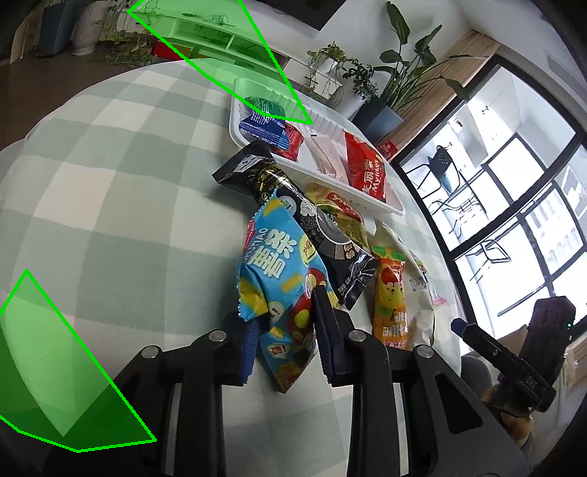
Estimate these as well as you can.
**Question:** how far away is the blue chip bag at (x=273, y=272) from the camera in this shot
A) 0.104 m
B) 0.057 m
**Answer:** A)

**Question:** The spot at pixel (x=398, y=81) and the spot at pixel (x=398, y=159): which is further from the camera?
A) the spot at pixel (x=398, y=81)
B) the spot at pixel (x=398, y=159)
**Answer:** B)

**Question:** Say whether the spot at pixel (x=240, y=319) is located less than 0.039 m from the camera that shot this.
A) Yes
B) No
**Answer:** B)

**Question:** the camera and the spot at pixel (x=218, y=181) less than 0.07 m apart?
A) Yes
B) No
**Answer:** B)

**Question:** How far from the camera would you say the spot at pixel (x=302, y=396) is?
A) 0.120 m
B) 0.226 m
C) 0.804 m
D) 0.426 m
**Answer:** A)

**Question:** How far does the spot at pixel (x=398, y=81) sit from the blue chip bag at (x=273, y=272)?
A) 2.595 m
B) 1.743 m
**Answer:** A)

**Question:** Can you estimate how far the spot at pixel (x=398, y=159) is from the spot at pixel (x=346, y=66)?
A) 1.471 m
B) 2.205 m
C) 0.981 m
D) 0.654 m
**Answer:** A)

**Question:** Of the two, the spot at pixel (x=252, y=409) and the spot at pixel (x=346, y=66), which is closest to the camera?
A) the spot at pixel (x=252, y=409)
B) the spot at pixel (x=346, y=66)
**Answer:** A)

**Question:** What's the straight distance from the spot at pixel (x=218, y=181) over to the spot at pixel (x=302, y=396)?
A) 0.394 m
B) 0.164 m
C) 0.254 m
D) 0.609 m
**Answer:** B)

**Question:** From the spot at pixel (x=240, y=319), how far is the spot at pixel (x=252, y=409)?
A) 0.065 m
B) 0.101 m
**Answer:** A)

